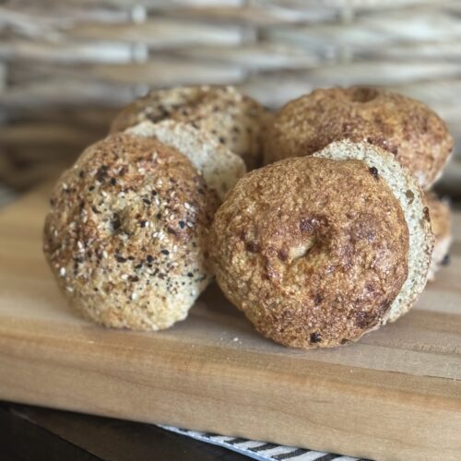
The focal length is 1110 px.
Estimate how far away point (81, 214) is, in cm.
54.5
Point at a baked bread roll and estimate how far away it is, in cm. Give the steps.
Pixel: (323, 244)
Edges: (218, 279), (426, 211)
Size in pixels = sqrt((426 - 218)**2 + (279 - 211)**2) = 219 px
True size ~ 10.0 cm
Distance from the camera = focal length * true size / size in pixels = 1110 * 10.0 / 219 = 50.7 cm
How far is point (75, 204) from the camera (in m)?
0.550
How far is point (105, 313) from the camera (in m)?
0.542
